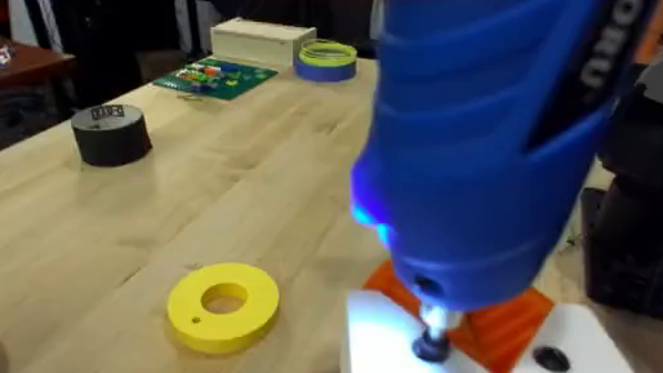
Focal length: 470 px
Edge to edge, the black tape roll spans 0.082 m.
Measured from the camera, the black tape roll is 0.588 m away.
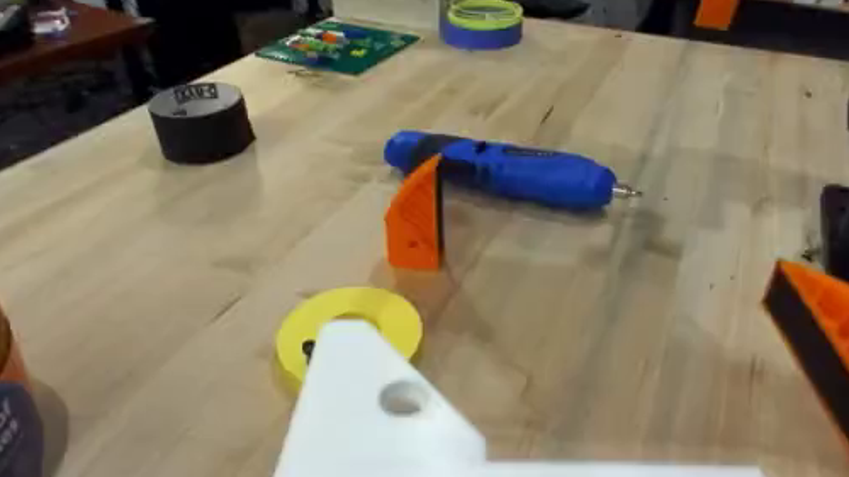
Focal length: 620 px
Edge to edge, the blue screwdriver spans 0.045 m.
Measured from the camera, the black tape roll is 0.590 m away.
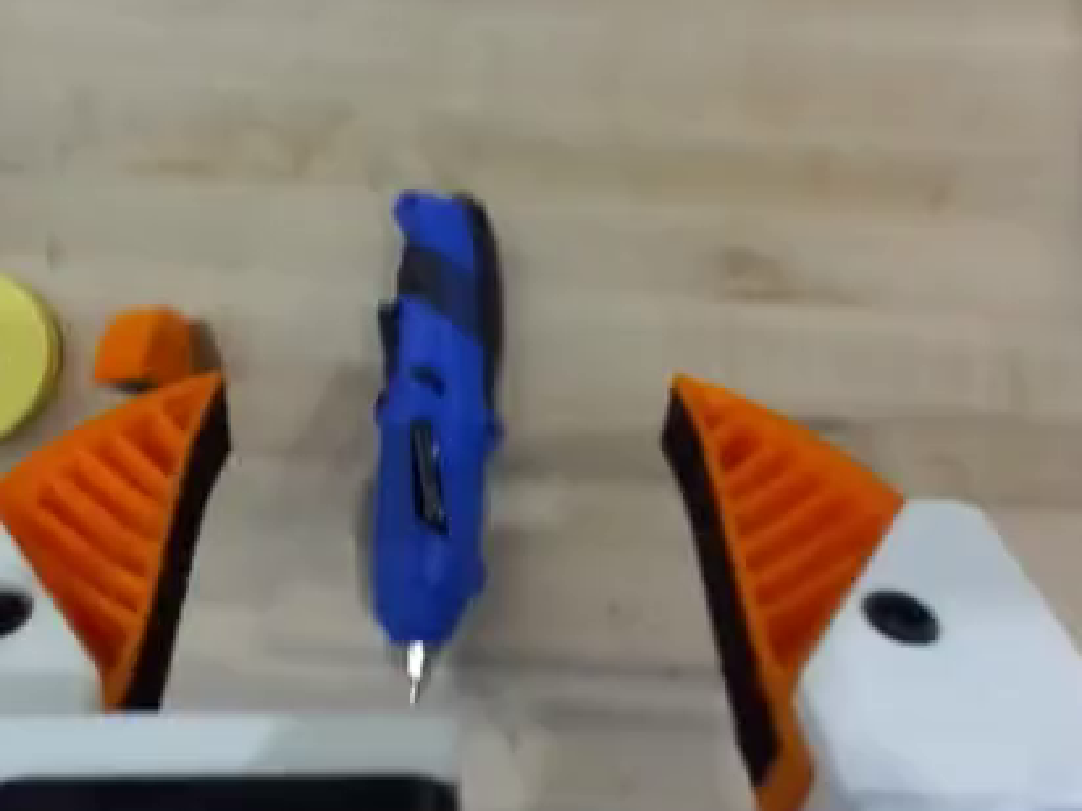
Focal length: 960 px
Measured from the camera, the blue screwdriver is 0.428 m away.
